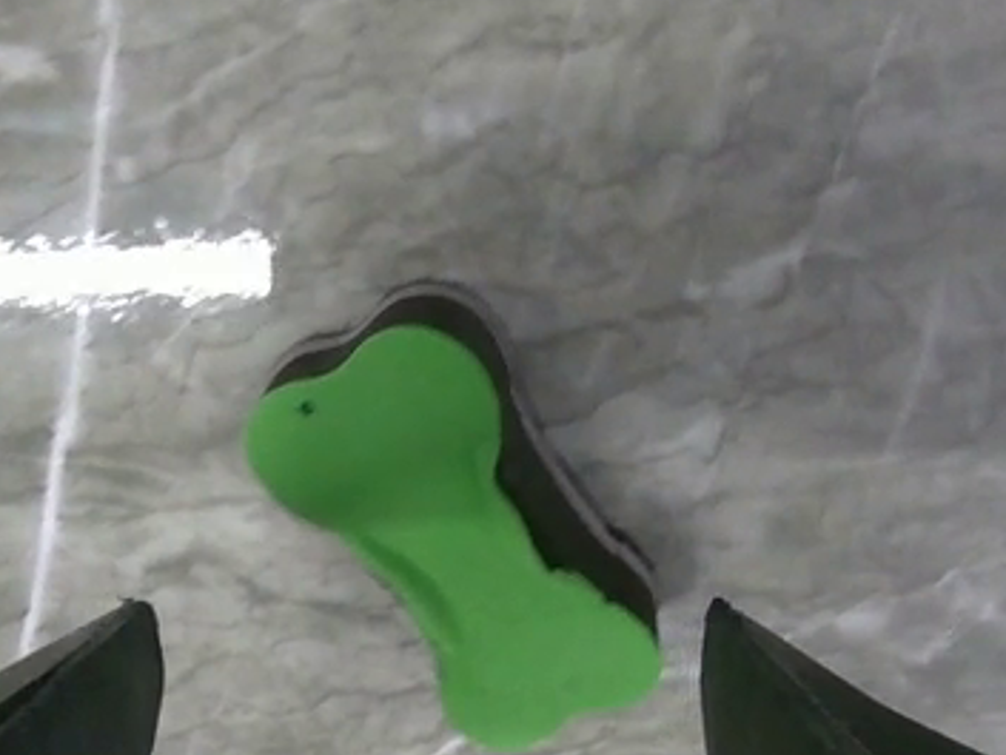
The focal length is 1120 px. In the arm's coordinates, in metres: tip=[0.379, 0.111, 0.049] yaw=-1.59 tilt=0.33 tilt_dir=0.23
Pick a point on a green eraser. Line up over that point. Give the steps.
Green eraser: at (448, 525)
Spot straight below the gripper: (439, 558)
Gap right in the picture ~ 0.001 m
Gap up in the picture ~ 0.006 m
Picture right, in the arm's axes = (cos(yaw), sin(yaw)) = (cos(-1.59), sin(-1.59)) = (-0.019, -1.000)
Picture up, in the arm's axes = (-sin(yaw), cos(yaw)) = (1.000, -0.019)
Move = gap right * picture right + gap up * picture up = 0.001 * (-0.019, -1.000) + 0.006 * (1.000, -0.019) = (0.006, -0.001) m
Target = tip + move = (0.379, 0.111) + (0.006, -0.001) = (0.385, 0.110) m
Length of the move = sqrt(0.006**2 + (-0.001)**2) = 0.006 m
Lined up before moving (within 0.02 m)? 0.006 < 0.02, so yes
